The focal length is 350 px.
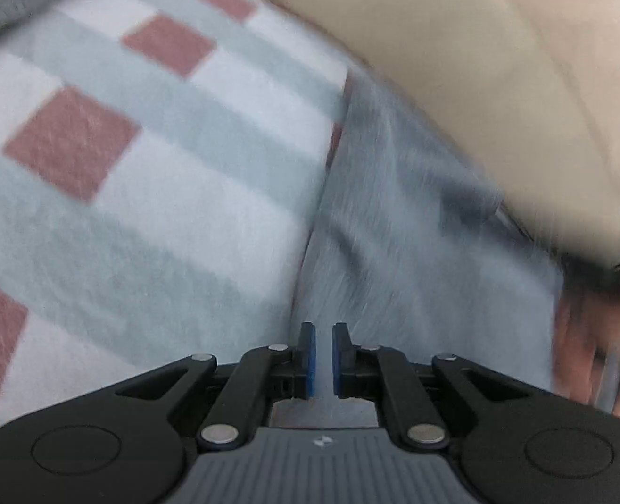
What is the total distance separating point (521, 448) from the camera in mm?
51

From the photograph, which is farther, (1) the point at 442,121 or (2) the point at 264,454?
(1) the point at 442,121

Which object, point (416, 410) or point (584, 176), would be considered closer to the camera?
point (416, 410)

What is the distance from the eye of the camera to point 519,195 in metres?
0.563

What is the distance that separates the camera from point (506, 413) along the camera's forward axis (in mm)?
62

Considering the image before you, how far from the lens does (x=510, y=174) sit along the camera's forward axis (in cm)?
53.8

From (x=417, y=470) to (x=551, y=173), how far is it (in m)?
0.647

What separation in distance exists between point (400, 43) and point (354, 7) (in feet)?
0.275

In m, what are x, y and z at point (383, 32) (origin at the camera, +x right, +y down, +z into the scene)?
(0.102, -0.316, 0.425)

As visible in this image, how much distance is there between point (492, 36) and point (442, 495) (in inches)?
21.40

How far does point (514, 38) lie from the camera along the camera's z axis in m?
0.374

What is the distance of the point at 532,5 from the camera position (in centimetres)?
32.5

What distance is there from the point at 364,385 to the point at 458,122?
20.50 inches

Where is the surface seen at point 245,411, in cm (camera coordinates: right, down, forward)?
(-1.4, 3.5, 7.0)

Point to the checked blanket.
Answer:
(137,185)

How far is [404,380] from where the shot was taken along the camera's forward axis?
85 mm

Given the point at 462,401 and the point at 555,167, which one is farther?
the point at 555,167

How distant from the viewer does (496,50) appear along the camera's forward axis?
1.305 ft
